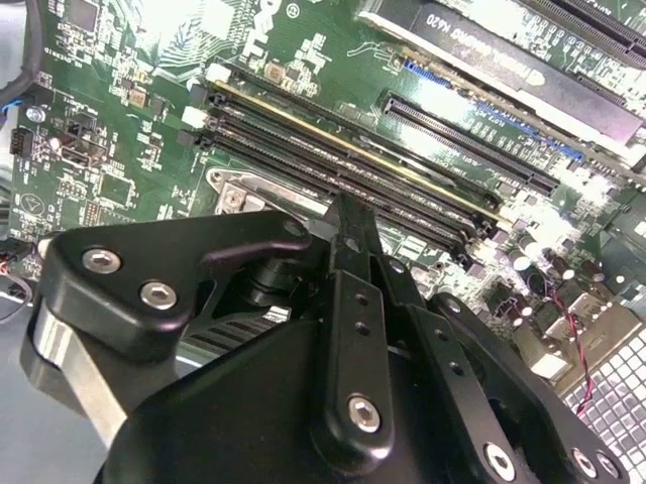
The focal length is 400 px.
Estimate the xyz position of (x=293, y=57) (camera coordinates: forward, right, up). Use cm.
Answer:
(17.2, -1.2, 7.8)

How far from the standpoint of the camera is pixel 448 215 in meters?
0.202

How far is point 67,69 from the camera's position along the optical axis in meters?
0.178

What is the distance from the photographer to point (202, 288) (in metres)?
0.093

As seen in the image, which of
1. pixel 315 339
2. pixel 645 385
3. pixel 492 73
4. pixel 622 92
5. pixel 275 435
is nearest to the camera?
pixel 275 435

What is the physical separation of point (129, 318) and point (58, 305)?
0.014 meters

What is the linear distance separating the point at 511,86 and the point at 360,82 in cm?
8.0

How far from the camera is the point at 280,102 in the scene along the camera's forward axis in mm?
178

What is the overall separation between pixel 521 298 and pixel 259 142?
164 mm

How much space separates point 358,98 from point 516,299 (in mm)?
136

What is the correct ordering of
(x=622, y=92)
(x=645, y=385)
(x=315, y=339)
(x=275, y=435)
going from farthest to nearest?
(x=645, y=385)
(x=622, y=92)
(x=315, y=339)
(x=275, y=435)

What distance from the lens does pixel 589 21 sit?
0.524ft

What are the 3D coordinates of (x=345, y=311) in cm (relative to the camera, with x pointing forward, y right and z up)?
(8.6, 0.5, -1.5)

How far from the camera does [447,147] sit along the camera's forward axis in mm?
185

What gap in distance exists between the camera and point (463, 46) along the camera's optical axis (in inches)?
4.14

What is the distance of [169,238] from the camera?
0.085m

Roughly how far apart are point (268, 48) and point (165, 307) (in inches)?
5.44

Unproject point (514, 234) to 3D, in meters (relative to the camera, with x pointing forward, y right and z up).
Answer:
(0.208, 0.101, 0.002)

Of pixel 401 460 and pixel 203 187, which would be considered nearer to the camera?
pixel 401 460

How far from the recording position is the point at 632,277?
19.5 centimetres

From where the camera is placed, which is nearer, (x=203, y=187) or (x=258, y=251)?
(x=258, y=251)

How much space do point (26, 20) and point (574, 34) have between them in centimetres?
22.9
